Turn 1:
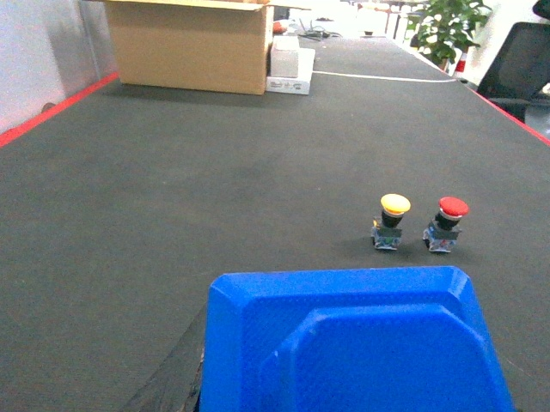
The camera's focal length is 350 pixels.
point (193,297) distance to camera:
42.5 centimeters
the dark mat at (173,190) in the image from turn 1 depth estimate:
62.3 centimeters
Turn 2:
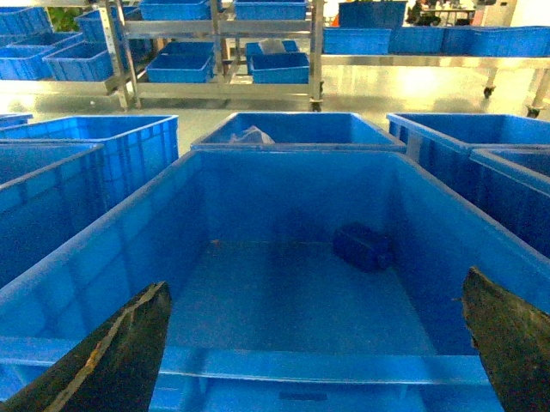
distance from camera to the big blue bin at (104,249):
26.8 centimeters
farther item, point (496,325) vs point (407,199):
point (407,199)
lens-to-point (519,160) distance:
52.4 centimeters
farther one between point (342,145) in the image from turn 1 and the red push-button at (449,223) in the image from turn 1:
point (342,145) in the image from turn 1
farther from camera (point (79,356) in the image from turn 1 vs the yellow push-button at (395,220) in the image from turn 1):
the yellow push-button at (395,220) in the image from turn 1
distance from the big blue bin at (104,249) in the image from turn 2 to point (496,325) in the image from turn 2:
26.3 centimeters
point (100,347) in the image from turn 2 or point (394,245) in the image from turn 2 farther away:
point (394,245) in the image from turn 2
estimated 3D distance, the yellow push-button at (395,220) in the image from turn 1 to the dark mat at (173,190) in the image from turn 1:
38.3 centimeters
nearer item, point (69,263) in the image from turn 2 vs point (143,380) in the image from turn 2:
point (143,380) in the image from turn 2
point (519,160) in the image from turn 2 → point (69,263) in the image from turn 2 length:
59.3 centimeters
